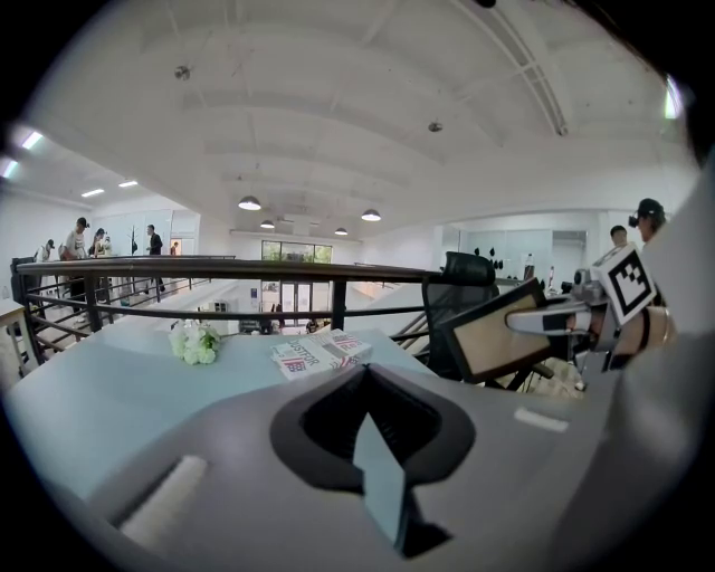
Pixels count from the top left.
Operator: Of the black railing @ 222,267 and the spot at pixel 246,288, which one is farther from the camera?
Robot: The spot at pixel 246,288.
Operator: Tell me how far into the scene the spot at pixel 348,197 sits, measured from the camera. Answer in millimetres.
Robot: 5061 millimetres.
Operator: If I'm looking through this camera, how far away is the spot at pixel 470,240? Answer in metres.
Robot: 4.742 metres.
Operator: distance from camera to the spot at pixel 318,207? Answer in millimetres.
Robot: 5544 millimetres.
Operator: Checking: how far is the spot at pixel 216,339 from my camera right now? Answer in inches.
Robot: 15.3 inches.
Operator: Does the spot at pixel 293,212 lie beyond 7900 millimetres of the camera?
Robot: Nope.
